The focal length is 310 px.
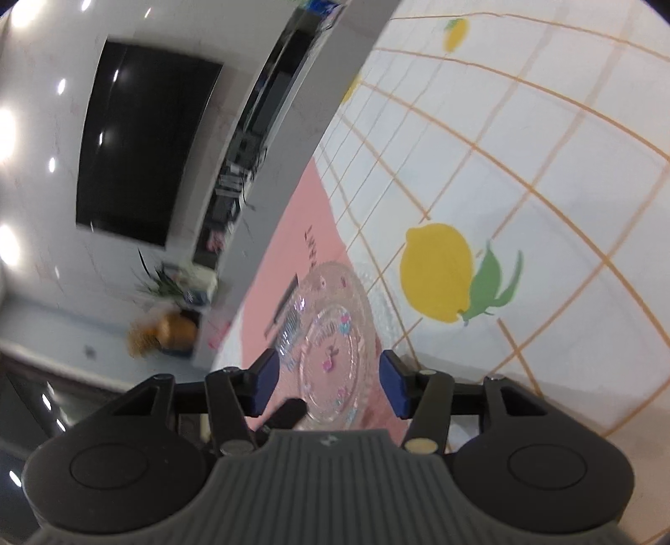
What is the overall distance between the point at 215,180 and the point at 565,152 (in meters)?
1.820

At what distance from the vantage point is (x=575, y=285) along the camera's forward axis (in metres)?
0.084

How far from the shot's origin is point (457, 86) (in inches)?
6.27

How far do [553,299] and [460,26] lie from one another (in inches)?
8.25

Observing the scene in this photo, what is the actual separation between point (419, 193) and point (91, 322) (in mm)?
3002

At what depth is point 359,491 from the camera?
0.045 m

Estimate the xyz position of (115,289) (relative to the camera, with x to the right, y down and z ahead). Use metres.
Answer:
(-1.637, 0.048, 2.015)

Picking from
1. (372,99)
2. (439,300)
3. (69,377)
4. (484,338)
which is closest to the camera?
(484,338)

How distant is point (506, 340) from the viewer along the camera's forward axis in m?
0.106

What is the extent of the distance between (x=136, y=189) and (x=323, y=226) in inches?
66.50

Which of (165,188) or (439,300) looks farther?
(165,188)

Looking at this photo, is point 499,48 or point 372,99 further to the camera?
point 372,99

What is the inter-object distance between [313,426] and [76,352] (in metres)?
2.891

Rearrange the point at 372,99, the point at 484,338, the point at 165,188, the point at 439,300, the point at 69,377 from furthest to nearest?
the point at 69,377 > the point at 165,188 > the point at 372,99 > the point at 439,300 > the point at 484,338

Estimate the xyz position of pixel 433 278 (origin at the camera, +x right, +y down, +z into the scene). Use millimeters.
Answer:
(52, -2, 152)

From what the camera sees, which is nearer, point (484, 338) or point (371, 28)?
point (484, 338)

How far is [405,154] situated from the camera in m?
0.196

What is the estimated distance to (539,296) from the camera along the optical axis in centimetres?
9.7

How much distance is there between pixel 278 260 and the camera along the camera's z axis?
0.401m

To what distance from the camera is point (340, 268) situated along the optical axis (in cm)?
23.9

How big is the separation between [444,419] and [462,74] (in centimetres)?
19.6

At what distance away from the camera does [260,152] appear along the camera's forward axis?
1528 millimetres

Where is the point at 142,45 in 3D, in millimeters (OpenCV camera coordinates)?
(-900, -1139, 980)
